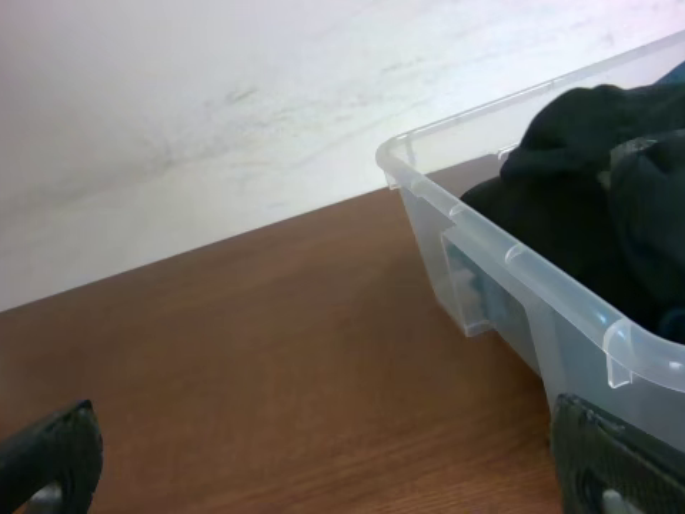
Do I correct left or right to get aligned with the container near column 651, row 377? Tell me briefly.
Confirmed: right.
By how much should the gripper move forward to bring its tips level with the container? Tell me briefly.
3.1 centimeters in the pointing direction.
